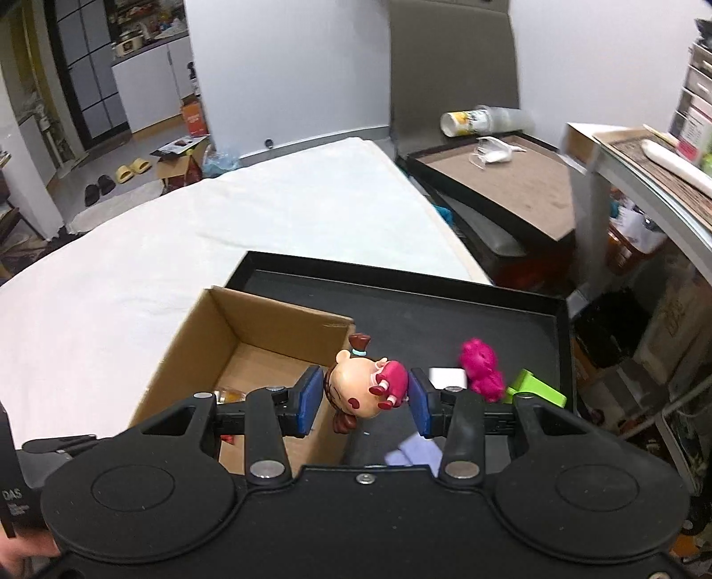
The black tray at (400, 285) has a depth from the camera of 41.3 centimetres.
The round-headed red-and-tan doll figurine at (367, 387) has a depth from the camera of 12.7 centimetres.
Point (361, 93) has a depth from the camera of 148.8 centimetres.
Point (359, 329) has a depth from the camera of 39.2 centimetres.
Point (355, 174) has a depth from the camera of 61.1 centimetres.
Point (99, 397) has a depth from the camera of 33.2 centimetres.
